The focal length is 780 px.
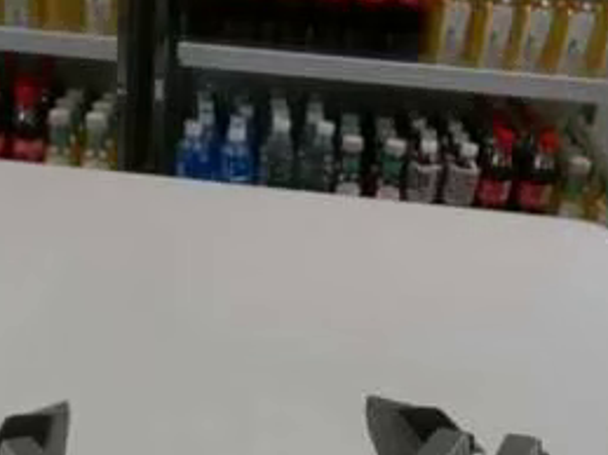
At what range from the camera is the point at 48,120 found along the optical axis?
145.1 centimetres

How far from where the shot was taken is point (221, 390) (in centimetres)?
41.0

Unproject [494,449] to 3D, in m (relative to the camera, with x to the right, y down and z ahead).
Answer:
(0.096, 0.113, 0.396)

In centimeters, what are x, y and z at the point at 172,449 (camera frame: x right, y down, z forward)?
(-6.4, 10.7, 36.4)

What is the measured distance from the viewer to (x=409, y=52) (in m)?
1.452

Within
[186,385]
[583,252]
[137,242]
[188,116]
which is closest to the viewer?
[186,385]

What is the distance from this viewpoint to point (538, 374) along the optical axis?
1.528 ft

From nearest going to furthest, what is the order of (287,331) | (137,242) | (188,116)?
(287,331) → (137,242) → (188,116)

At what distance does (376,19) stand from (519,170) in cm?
38.9

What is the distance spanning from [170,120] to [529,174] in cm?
67.7

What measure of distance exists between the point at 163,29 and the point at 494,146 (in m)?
0.646

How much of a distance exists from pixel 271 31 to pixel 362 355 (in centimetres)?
105.7

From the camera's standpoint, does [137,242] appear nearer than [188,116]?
Yes

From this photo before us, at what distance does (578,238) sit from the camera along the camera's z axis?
653 mm

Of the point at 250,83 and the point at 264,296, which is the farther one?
the point at 250,83

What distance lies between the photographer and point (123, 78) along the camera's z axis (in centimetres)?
131.7

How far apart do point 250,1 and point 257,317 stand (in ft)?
3.374

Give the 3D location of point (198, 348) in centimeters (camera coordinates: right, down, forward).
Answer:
(-6.2, 7.0, 44.4)

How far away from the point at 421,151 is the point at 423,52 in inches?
6.90

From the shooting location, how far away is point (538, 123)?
158.2cm

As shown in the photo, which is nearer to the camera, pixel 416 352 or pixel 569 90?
pixel 416 352

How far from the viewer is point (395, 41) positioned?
1.453m

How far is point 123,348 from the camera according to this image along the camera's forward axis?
43.4 centimetres
